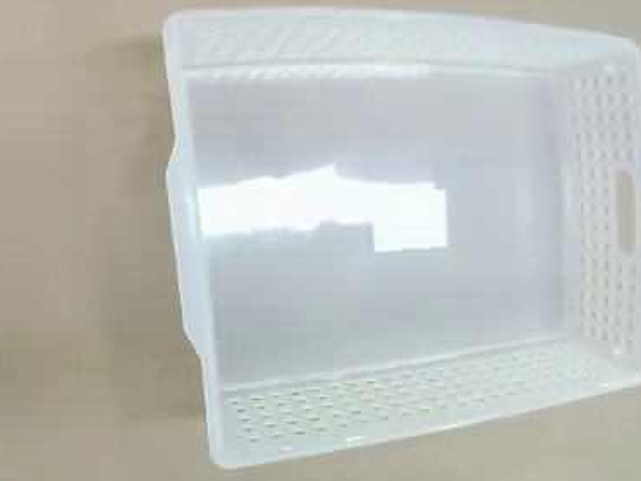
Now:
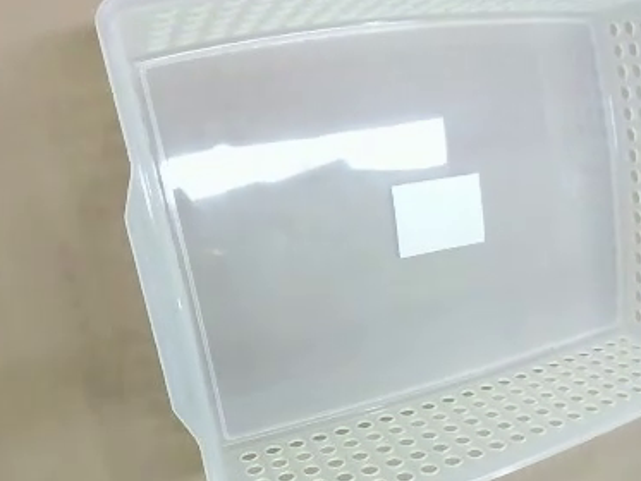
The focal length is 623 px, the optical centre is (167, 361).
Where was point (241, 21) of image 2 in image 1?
[266, 48]
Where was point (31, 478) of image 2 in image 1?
[48, 405]
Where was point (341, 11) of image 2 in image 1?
[344, 49]
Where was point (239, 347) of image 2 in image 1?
[236, 310]
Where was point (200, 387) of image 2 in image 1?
[207, 317]
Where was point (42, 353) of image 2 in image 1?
[74, 295]
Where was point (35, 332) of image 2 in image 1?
[71, 276]
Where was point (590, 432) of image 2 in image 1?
[525, 405]
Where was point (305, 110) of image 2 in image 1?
[308, 125]
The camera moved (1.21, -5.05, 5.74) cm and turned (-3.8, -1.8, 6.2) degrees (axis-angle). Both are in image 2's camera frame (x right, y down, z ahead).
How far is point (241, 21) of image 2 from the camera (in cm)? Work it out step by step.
Match in image 1: (266, 48)
Lens distortion: too large to triangulate
Depth ≈ 21.9 cm
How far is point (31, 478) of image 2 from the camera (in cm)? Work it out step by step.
Match in image 1: (48, 405)
Lens distortion: small
Corrected for the turn = (48, 405) rotated by (3.8, 1.8, -6.2) degrees = (72, 375)
Parallax in y = 375 − 478 = -103 px
Pixels from centre = 375 − 361 = 14 px
Depth = (focal length × move down − pixels from centre × move ahead) / parallax = (623 × (-5.05) − 14 × 5.74) / (-103) = (-3146.15 − 80.36) / (-103) = -3226.51 / (-103) = 31.3 cm
